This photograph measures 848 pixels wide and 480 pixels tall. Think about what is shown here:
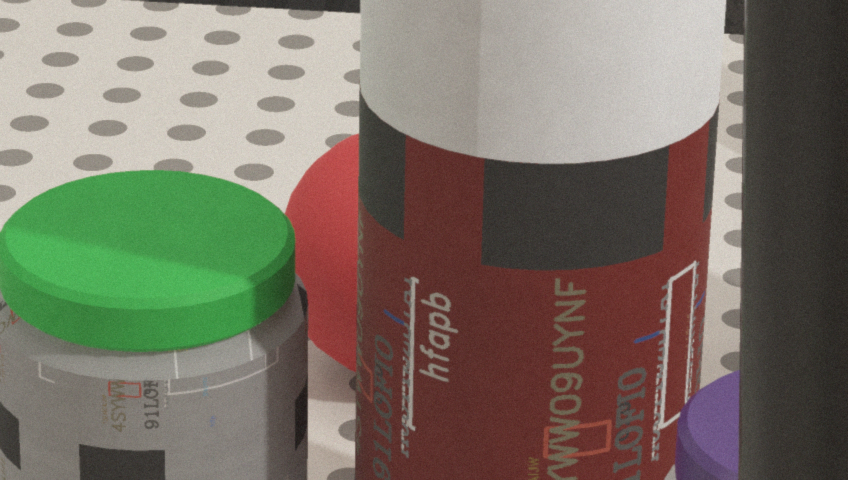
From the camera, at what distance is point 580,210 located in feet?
2.460

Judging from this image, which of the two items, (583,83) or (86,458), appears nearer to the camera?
(583,83)

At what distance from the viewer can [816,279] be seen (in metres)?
0.489

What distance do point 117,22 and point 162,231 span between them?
404 millimetres

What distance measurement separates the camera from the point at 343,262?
0.923m

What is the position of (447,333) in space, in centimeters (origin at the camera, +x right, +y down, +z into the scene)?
(0.6, 2.3, 77.0)

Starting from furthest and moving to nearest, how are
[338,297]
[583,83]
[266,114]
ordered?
[266,114] → [338,297] → [583,83]

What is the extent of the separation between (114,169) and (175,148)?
26 mm

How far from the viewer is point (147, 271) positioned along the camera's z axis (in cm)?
78.8

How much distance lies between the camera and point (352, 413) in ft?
3.103

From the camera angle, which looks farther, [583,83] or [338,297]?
[338,297]

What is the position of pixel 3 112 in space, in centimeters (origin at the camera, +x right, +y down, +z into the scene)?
(-14.8, -4.5, 112.7)

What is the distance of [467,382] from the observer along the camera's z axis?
77.4 centimetres

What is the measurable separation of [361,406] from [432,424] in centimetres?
3.2

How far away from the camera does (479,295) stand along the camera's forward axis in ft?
2.500

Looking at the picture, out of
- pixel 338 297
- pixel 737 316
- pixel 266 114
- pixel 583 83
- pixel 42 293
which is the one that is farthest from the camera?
pixel 266 114

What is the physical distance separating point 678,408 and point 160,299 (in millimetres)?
132

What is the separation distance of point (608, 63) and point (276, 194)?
13.90 inches

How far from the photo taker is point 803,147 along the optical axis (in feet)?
1.580

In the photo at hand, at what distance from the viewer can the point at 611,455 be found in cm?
78.5

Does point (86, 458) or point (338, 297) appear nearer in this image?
point (86, 458)

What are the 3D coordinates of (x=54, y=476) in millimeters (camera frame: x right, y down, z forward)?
(-92, 59, 800)

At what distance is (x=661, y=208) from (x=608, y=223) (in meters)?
0.015
